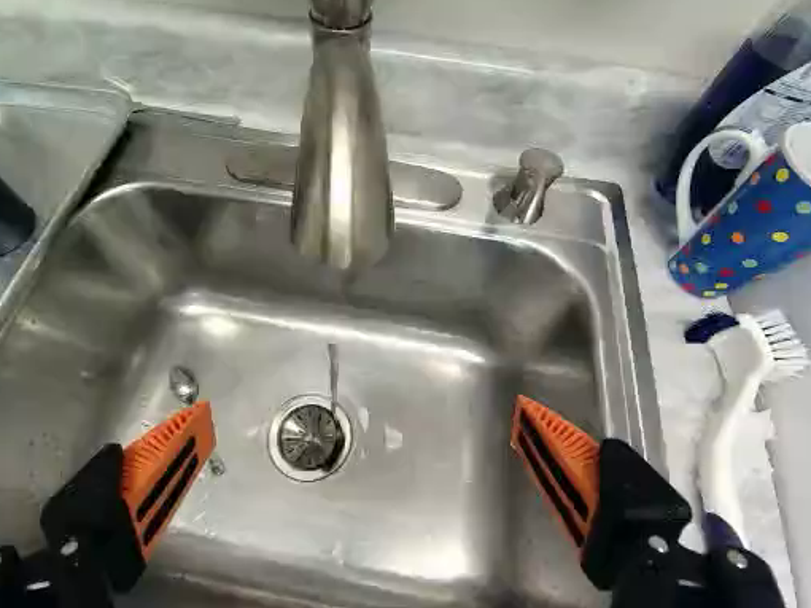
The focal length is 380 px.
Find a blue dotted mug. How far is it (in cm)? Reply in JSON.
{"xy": [787, 209], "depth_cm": 26.5}
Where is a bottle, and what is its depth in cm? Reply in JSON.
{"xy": [760, 94], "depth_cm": 28.0}
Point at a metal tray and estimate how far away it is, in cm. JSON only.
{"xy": [24, 145], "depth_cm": 42.8}
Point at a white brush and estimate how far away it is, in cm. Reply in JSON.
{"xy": [756, 352], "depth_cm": 30.2}
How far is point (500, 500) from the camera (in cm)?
45.0
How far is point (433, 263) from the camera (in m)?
0.447
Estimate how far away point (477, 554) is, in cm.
44.5
